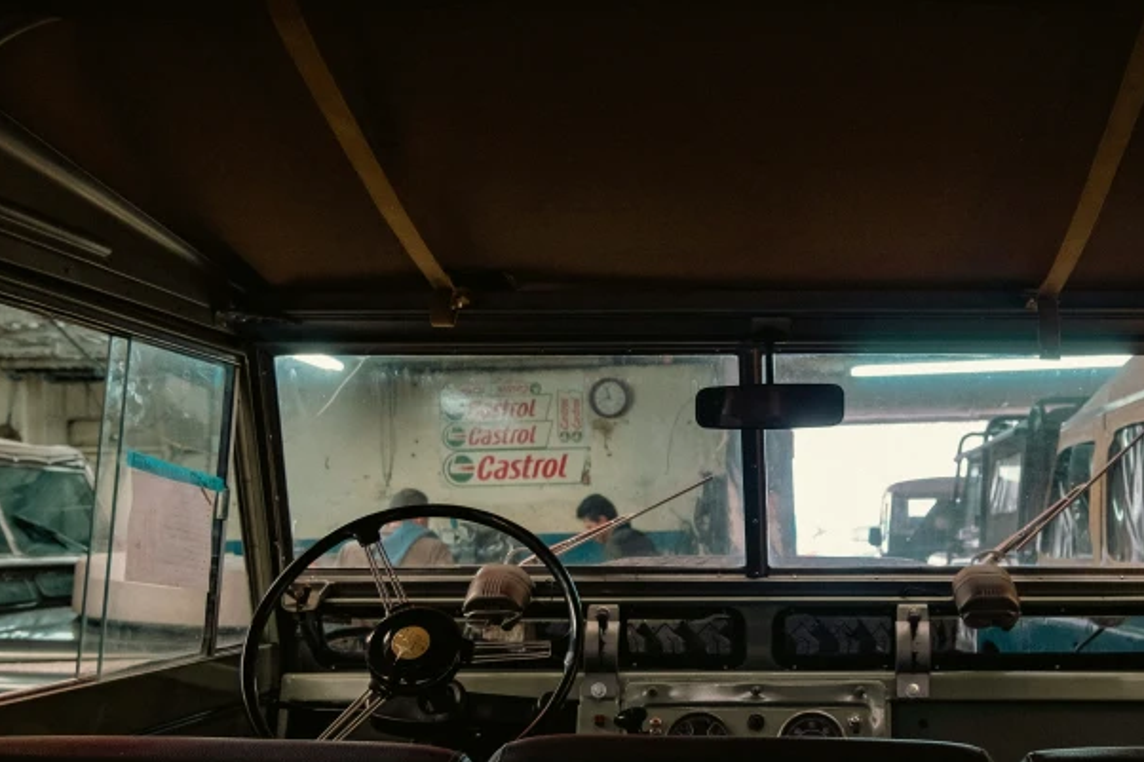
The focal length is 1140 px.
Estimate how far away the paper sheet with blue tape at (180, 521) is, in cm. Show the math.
Edge pixels: (174, 463), (174, 587)
Actual size ≈ 34.7 cm
Size in pixels = 587 - 463 = 124 px
Distance = focal length · actual size / size in pixels = 1140 · 34.7 / 124 = 319.0 cm
